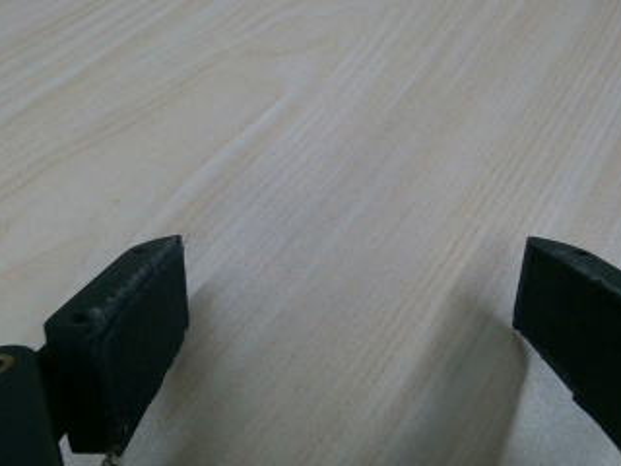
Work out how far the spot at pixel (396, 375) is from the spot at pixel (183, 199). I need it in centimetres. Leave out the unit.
7.4
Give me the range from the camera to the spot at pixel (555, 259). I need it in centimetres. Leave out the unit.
7.8
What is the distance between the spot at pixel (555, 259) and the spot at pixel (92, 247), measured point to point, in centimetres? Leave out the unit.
10.9
